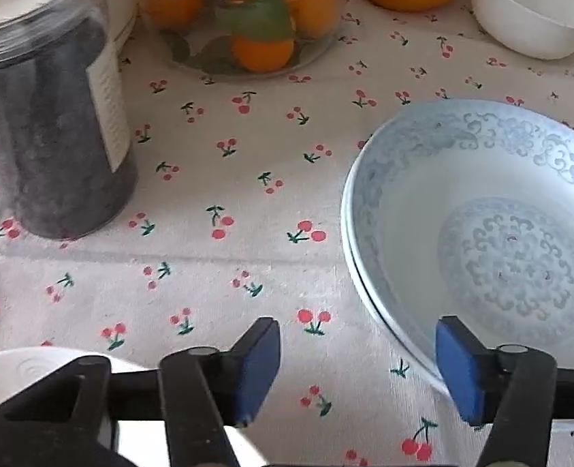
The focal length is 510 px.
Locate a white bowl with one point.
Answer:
[532, 5]

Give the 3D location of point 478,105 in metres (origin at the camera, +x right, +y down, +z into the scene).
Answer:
(0.103, -0.069, 0.254)

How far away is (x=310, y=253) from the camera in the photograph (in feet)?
0.771

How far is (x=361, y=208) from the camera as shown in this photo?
0.700 feet

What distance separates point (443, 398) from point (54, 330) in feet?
0.561

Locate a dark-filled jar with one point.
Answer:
(35,86)

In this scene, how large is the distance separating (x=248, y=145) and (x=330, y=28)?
0.339ft

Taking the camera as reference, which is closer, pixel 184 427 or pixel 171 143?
pixel 184 427

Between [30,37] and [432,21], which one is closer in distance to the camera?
[30,37]

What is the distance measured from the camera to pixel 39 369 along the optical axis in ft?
0.559

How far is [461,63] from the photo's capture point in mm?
331

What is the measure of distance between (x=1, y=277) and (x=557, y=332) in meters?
0.260

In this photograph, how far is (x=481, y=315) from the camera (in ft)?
0.687

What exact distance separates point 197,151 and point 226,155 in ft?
0.051

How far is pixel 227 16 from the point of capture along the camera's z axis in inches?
10.53

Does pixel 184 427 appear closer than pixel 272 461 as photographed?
Yes

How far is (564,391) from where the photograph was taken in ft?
0.272

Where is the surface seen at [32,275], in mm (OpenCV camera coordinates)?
(-120, 21, 215)

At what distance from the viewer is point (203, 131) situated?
0.268 metres
